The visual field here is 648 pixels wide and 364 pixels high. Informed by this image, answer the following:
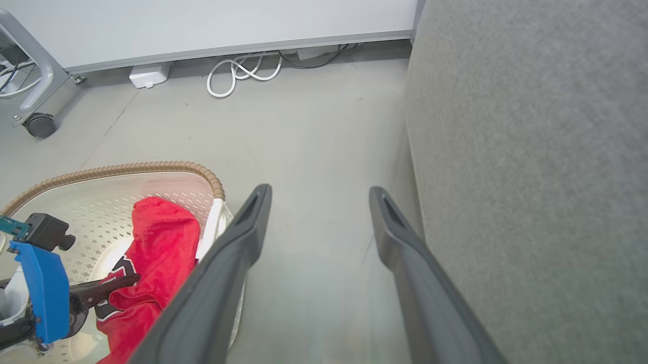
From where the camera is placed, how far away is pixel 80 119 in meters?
0.614

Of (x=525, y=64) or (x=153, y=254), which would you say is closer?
(x=525, y=64)

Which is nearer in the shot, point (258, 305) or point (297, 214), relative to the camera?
point (258, 305)

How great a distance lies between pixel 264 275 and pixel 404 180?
0.267 metres

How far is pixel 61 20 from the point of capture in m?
0.521

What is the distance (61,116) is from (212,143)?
501 mm

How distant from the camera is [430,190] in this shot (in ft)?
0.743

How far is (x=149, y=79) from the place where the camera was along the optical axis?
2.134 feet

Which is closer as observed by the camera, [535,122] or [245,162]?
[535,122]

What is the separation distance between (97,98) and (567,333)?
95.1cm

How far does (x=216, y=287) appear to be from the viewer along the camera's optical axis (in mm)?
63

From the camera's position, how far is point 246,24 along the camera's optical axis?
1.748 ft

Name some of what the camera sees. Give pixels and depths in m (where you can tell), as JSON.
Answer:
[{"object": "seat", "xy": [531, 176], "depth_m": 0.102}, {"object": "red cloth", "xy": [162, 243], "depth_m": 0.314}, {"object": "basket", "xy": [127, 170], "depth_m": 0.291}, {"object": "castor wheel", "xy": [39, 123]}]

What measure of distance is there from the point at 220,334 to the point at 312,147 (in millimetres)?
428

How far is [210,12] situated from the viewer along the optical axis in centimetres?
51.5

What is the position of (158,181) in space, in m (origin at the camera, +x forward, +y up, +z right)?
(0.302, -0.002, -0.202)

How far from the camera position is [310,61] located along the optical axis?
2.066 ft

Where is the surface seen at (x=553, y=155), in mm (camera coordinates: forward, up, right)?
(93, 9, 91)
